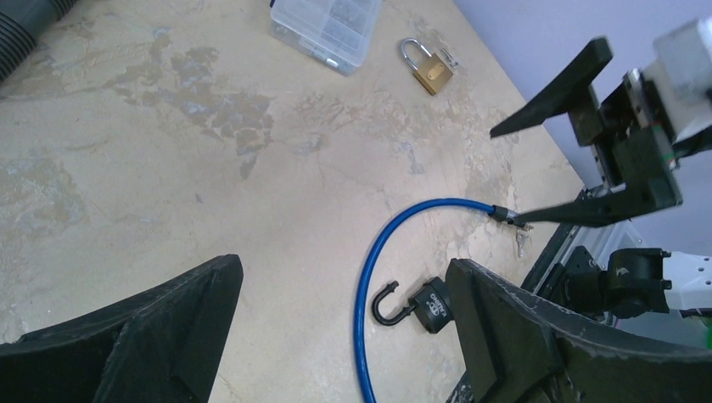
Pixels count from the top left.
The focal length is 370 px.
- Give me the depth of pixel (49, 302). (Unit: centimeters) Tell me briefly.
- Maybe 31 cm.
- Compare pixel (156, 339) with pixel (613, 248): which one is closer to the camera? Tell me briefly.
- Pretty sure it's pixel (156, 339).
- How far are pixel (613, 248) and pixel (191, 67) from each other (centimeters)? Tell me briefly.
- approx 80 cm
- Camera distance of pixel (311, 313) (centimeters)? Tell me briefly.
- About 41 cm from the camera.
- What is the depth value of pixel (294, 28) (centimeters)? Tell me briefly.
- About 47 cm.
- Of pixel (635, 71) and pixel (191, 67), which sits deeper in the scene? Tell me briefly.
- Farther: pixel (191, 67)
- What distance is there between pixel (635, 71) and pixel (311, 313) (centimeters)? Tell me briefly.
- My estimate is 37 cm.
